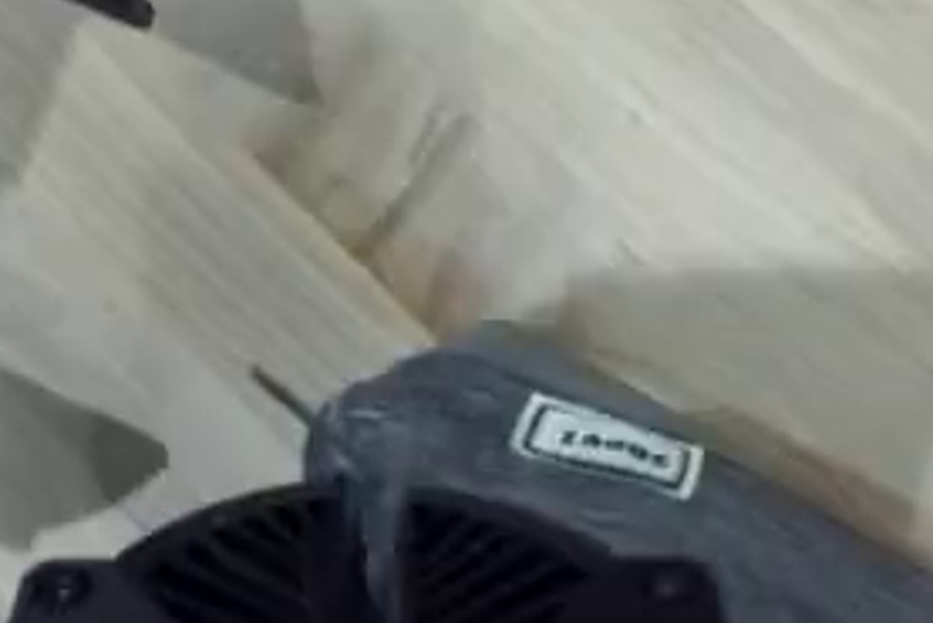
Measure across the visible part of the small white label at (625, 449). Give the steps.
True size ~ 3.7 cm
Endpoints: (520, 421), (699, 469)
Size in pixels = sqrt((699 - 520)**2 + (469 - 421)**2) = 185 px
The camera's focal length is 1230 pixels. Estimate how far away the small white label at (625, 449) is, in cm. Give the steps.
Distance from the camera = focal length * true size / size in pixels = 1230 * 3.7 / 185 = 24.6 cm
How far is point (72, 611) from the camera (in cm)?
14.5
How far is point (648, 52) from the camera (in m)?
0.293
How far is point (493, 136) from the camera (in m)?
0.302
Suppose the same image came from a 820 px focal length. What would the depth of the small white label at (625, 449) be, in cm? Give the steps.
Distance from the camera = focal length * true size / size in pixels = 820 * 3.7 / 185 = 16.4 cm
